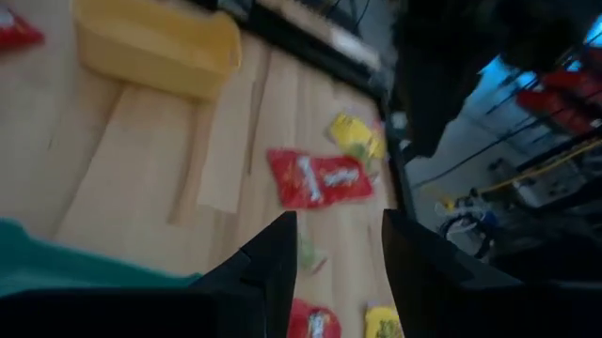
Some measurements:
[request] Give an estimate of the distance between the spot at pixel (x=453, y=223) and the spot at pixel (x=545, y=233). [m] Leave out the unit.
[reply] 0.70
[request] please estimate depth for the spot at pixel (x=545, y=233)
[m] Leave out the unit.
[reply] 2.13
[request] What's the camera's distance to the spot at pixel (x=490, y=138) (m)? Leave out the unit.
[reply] 3.47
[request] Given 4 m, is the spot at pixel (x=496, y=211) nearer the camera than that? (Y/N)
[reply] Y
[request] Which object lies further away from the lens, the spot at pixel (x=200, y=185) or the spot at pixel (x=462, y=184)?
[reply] spot at pixel (x=462, y=184)
